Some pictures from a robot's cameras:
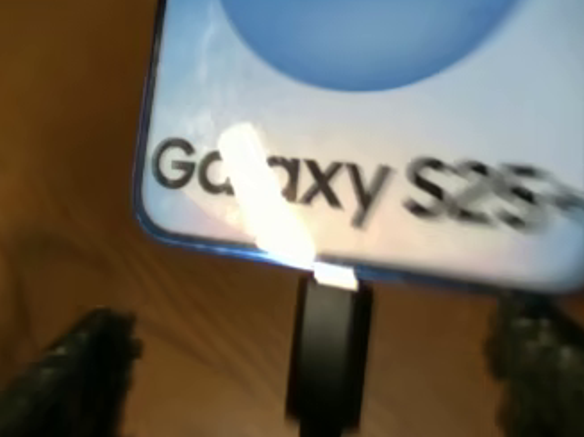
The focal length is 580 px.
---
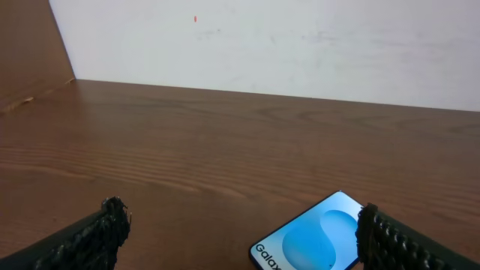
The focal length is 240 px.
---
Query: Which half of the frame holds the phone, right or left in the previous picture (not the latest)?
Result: right
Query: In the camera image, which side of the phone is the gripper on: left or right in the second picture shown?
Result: left
